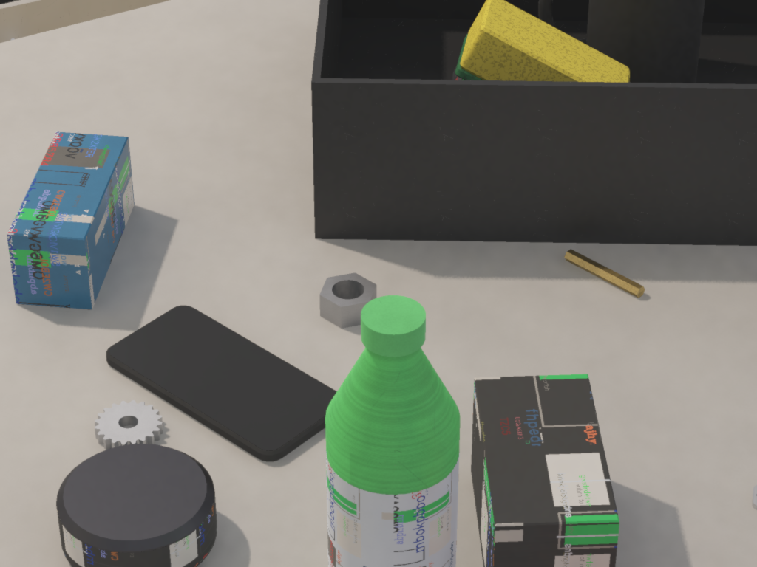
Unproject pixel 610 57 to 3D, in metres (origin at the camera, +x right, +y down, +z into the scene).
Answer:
(0.160, -0.156, 1.393)

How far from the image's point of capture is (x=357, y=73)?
4.915ft

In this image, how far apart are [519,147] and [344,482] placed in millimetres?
387

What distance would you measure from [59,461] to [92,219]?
0.17 metres

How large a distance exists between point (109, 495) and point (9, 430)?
123 mm

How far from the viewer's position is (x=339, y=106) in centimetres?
127.0

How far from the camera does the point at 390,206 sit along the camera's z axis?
131.4 cm

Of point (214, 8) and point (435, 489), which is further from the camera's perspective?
point (214, 8)

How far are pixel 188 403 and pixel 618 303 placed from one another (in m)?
0.28

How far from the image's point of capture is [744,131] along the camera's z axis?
4.176 feet

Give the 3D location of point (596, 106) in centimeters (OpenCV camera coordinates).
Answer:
(13.7, -11.1, 126.5)

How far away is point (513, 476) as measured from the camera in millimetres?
1040

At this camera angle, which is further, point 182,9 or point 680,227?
point 182,9

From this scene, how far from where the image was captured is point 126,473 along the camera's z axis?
1093 mm

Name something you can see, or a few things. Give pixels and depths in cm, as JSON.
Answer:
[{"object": "box", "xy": [541, 474], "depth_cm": 104.1}, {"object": "gear", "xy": [126, 416], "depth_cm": 117.5}]

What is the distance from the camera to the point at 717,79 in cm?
149.1

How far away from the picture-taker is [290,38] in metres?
1.55

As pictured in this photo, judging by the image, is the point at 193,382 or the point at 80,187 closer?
the point at 193,382
